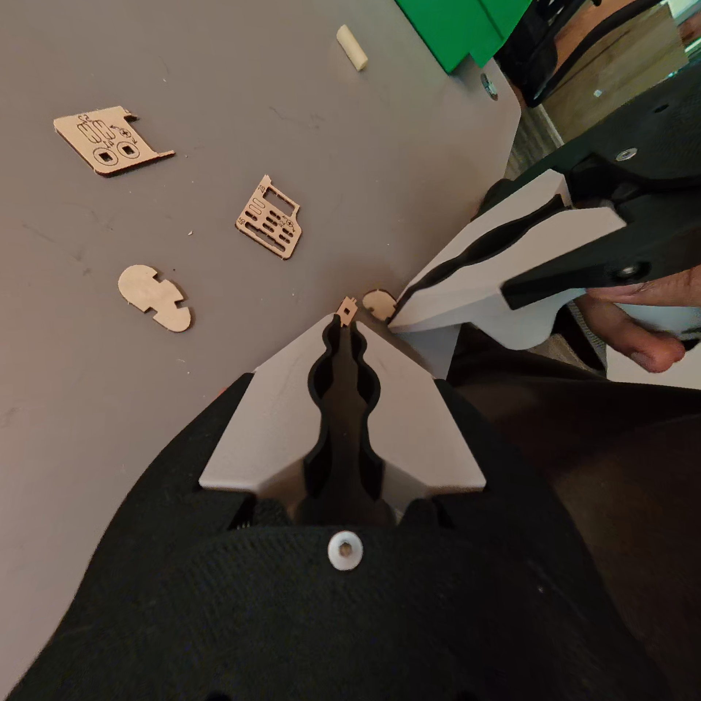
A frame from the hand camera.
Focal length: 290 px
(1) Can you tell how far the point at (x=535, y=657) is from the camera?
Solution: The depth of the point at (x=535, y=657) is 0.040m.
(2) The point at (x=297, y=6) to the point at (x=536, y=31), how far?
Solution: The 3D distance between the point at (x=297, y=6) and the point at (x=536, y=31) comes to 1.746m.
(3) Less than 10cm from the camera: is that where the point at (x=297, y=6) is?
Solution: No.
